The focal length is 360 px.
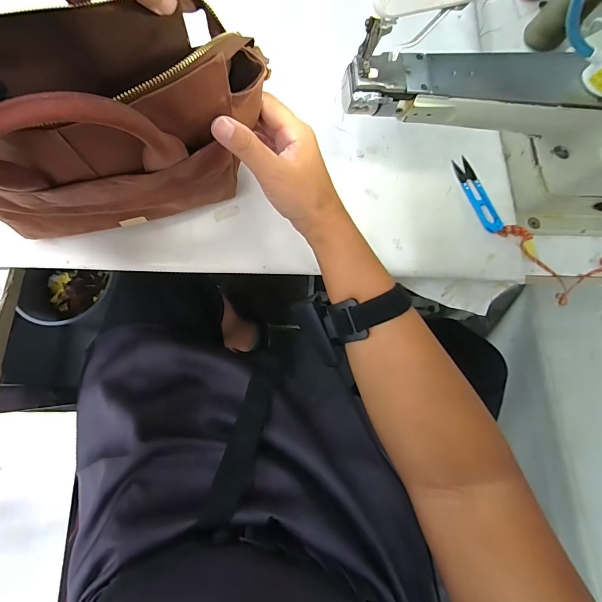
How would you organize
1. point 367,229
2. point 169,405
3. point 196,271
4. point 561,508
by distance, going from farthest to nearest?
point 561,508 > point 169,405 > point 367,229 > point 196,271

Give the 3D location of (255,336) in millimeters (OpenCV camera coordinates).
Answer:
(-128, 87, 941)

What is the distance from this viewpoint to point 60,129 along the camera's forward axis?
0.190 meters

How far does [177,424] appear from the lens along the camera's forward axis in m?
0.479

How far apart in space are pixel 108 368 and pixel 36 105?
15.62 inches

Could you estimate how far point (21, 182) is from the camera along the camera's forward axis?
215mm

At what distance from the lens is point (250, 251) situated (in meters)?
0.411

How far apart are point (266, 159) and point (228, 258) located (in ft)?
0.492

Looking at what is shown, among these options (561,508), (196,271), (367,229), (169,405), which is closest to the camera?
(196,271)

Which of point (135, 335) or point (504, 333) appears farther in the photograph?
point (504, 333)

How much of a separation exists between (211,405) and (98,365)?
0.171m

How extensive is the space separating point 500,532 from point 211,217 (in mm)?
362

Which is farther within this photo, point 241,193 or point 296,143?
point 241,193

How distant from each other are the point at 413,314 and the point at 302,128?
0.620 ft

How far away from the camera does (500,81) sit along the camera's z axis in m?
0.331

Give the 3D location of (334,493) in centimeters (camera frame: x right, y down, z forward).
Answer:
(3.1, 21.5, 44.8)

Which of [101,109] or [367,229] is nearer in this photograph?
[101,109]

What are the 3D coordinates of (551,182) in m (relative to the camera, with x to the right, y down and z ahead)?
(0.269, -0.135, 0.427)

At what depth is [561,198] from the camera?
0.444 m

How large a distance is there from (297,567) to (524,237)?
421mm

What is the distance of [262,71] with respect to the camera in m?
0.253

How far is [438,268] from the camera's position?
43.8cm

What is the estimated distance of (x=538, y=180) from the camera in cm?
44.3
